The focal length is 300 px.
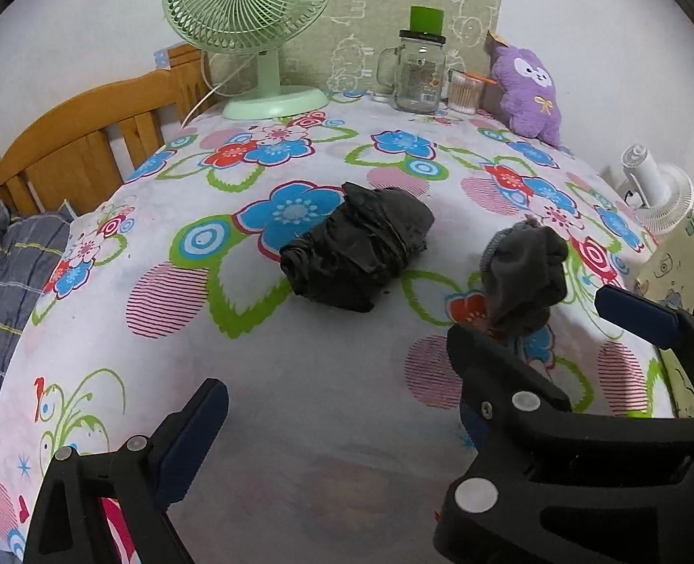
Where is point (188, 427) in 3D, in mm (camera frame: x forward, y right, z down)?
(74, -49, 44)

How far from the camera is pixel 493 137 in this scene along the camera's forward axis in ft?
1.21

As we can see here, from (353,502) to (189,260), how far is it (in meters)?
0.16

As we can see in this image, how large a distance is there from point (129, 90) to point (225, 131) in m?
0.35

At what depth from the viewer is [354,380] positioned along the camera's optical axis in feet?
0.41

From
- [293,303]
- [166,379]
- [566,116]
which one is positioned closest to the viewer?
[166,379]

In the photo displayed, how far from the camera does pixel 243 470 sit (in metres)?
0.09

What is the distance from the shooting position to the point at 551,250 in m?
0.11

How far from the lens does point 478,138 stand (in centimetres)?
35.3

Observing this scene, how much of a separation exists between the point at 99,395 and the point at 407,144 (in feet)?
1.14

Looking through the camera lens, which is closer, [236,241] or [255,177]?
[236,241]

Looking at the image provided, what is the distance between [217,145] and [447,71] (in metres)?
0.46

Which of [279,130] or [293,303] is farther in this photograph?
[279,130]

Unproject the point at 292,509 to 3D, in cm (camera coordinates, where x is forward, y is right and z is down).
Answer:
(8.6, -2.0, 8.4)

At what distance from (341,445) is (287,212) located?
15.5 cm

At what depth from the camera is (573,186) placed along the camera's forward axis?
292mm

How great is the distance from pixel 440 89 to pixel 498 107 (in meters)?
0.17

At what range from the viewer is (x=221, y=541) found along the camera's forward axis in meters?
0.07

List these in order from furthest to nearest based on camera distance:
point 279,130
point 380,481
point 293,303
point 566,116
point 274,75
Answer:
point 566,116 > point 274,75 > point 279,130 > point 293,303 > point 380,481

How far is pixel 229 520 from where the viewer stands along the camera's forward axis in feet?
0.26

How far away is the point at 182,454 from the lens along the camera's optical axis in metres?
0.07

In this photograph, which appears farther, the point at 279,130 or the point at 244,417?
the point at 279,130

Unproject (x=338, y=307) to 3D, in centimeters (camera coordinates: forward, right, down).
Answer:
(14.7, -0.4, 1.3)
